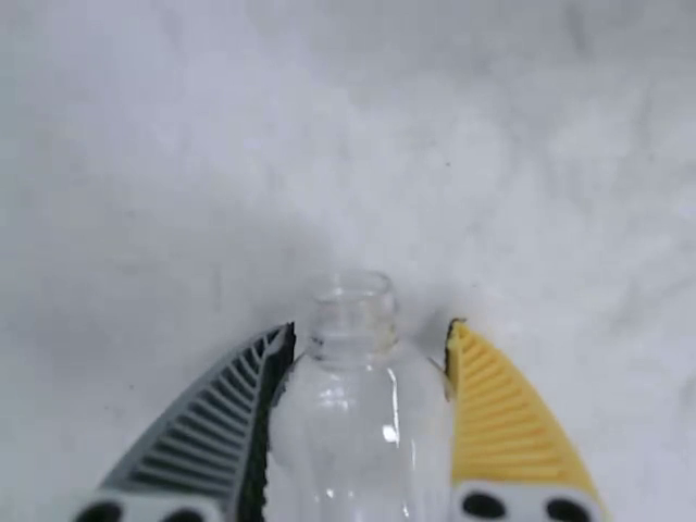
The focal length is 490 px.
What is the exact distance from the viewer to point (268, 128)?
0.129m

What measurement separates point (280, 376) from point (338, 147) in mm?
66

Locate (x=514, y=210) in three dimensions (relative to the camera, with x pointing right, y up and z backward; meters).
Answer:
(0.044, 0.014, -0.129)

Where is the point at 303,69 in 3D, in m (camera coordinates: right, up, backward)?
(-0.011, 0.049, -0.126)

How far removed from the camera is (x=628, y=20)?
121 millimetres

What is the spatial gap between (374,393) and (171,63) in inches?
3.98

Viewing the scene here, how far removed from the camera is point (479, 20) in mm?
123

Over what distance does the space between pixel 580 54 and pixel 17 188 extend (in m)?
0.151

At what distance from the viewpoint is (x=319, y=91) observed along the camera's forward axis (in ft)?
0.417

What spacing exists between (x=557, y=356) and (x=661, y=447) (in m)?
0.041

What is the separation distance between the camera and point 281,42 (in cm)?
12.5

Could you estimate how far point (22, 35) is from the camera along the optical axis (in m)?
0.128

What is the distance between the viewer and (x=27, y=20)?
127mm

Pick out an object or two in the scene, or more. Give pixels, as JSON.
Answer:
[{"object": "clear bottle", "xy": [353, 393]}]

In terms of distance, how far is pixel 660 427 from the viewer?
0.138m
